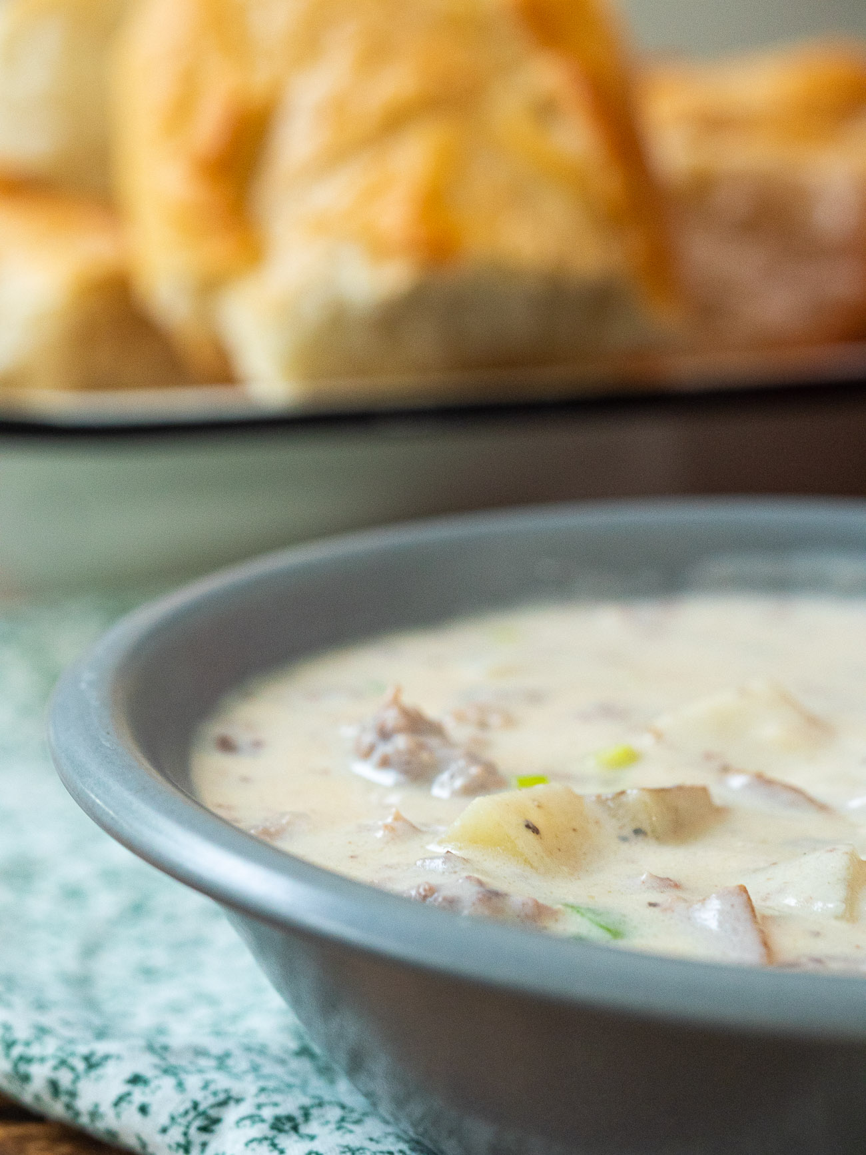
please estimate depth for the crumbled ground meat at pixel <420, 753>
[cm]
Answer:
25.6cm
What is the longest dimension of the chunk of potato at pixel <745, 726>? [cm]
Answer:
2.4cm
Next: overall length of the crumbled ground meat at pixel <420, 753>. [cm]
Answer:
1.9cm
